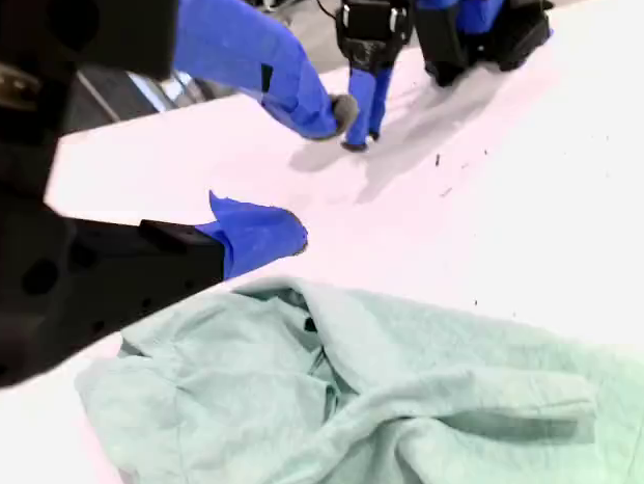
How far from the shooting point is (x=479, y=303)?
0.204m

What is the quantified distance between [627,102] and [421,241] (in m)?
0.140

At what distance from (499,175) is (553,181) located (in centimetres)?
2.9

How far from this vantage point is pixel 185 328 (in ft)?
0.793

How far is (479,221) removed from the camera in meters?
0.235

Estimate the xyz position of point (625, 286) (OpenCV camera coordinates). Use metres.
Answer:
(0.124, 0.020, 0.180)

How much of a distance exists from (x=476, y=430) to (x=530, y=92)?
0.232 meters

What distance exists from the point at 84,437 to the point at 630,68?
1.289ft

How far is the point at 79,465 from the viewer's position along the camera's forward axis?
259 mm

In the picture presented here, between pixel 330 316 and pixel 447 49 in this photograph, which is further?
pixel 447 49

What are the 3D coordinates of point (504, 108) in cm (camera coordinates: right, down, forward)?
(11.8, -9.5, 28.4)

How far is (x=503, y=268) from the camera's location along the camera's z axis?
211 mm

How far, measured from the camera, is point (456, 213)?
0.246 m

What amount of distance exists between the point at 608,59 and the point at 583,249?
0.513 ft

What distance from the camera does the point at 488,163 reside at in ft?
0.852

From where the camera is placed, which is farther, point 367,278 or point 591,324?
point 367,278

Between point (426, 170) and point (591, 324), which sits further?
point (426, 170)

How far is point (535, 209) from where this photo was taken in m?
0.224

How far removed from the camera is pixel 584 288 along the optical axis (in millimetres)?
187

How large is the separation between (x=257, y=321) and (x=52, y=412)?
0.549ft

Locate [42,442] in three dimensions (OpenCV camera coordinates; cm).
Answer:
(-16.6, 13.2, 28.4)
